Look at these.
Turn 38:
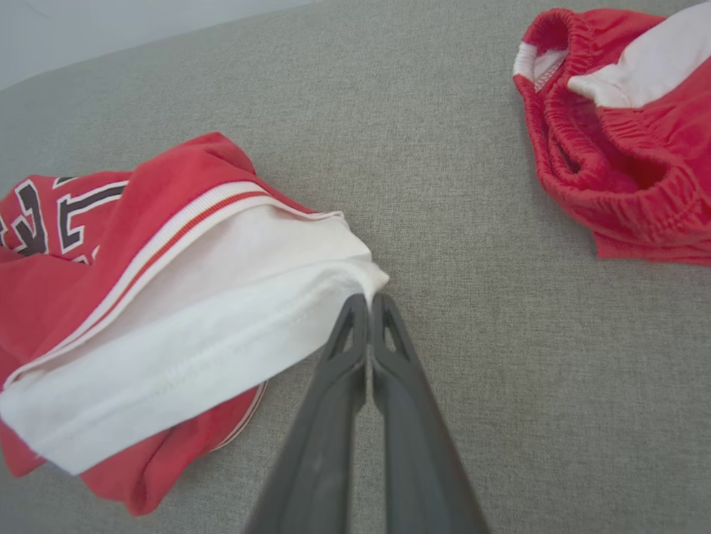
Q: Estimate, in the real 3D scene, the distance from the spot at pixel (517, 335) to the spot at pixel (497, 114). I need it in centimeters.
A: Straight line: 12.6 cm.
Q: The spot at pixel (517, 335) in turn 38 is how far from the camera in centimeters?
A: It's about 15.4 cm away.
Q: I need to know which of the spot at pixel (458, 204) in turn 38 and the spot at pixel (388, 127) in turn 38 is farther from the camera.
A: The spot at pixel (388, 127) in turn 38 is the more distant one.
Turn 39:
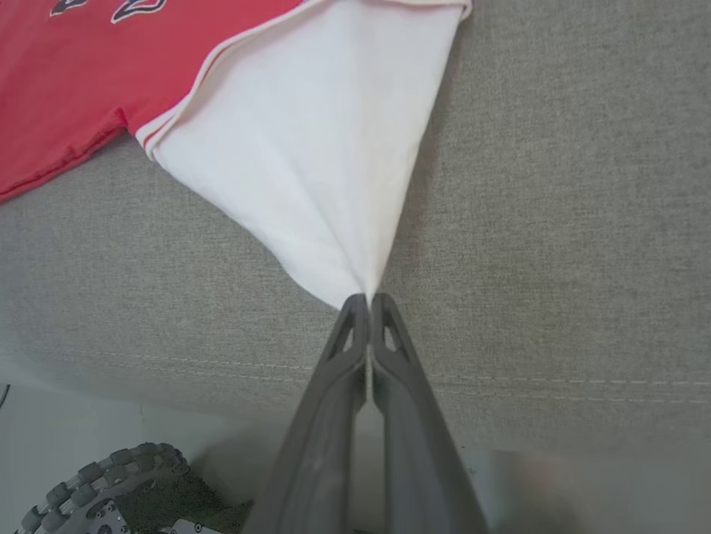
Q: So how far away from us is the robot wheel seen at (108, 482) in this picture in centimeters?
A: 39.1 cm from the camera.
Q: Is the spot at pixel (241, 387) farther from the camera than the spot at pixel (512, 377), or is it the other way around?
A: It's the spot at pixel (241, 387).
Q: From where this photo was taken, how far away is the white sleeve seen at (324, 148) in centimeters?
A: Roughly 13.9 cm.
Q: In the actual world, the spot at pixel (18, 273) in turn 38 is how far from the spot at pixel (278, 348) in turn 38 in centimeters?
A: About 13.6 cm, straight-line.
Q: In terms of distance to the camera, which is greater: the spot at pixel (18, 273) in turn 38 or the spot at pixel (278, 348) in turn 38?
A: The farther one is the spot at pixel (18, 273) in turn 38.
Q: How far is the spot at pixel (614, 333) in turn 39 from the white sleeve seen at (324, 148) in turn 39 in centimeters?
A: 12.1 cm or so.
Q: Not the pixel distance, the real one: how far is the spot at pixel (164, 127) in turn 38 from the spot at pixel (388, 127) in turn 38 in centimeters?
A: Around 18.3 cm.
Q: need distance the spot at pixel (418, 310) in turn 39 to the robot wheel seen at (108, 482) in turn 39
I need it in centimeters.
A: Estimated: 43.8 cm.
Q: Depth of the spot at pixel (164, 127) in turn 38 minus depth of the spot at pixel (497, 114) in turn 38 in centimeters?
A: The spot at pixel (164, 127) in turn 38 is farther by 8.7 cm.
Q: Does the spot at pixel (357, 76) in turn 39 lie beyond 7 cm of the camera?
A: Yes
